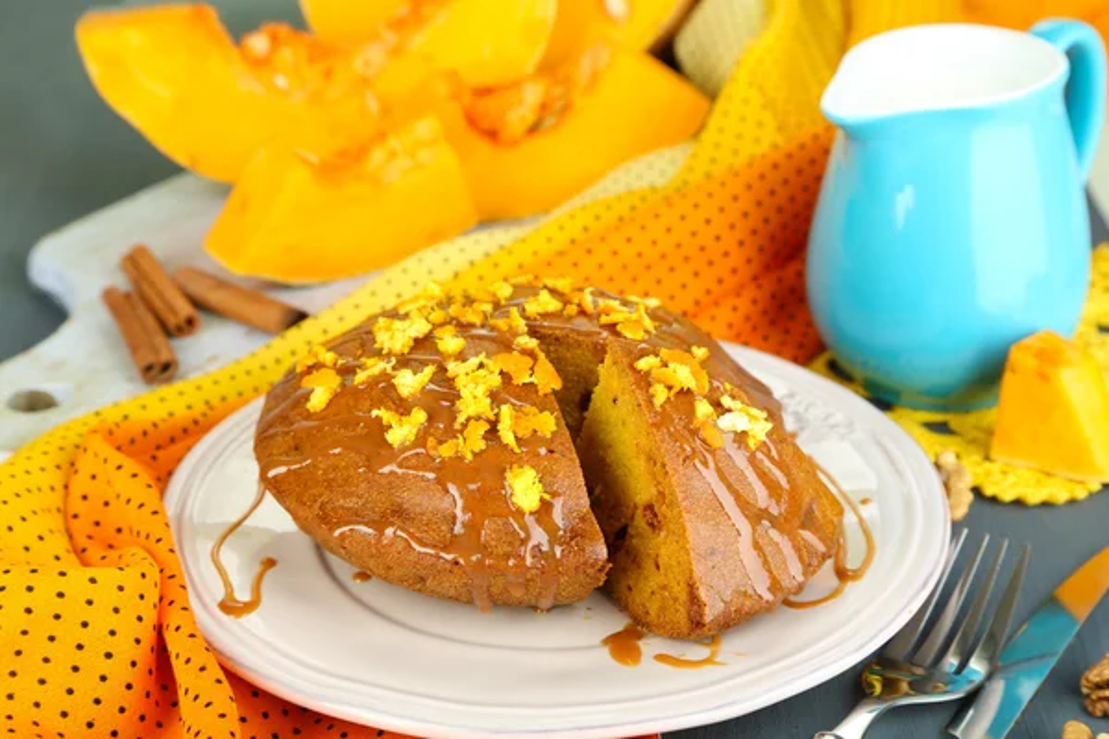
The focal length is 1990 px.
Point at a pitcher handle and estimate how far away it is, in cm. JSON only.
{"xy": [1080, 82], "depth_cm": 71.6}
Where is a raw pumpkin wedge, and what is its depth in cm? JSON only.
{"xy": [549, 124], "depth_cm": 84.7}
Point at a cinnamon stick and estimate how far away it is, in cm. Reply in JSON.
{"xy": [237, 302], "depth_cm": 77.9}
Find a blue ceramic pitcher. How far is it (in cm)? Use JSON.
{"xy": [956, 202], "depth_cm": 68.7}
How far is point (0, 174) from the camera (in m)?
0.955
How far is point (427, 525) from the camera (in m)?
0.581
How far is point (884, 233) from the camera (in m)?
0.702
